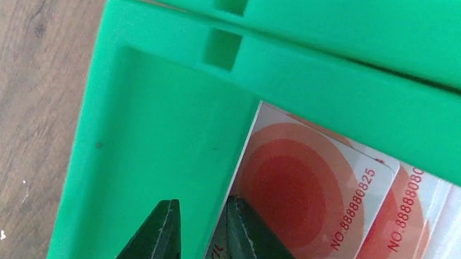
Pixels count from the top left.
### What lateral offset separates the glossy-sleeved salmon card holder @ (x=317, y=190) from the gripper's fingertips in cm? A rough figure will do. Spell it out.
three centimetres to the right

### Find the distance between the glossy-sleeved salmon card holder @ (x=317, y=190) and the camera. In cm, please. A rough figure will do. Spell it out.
ten centimetres

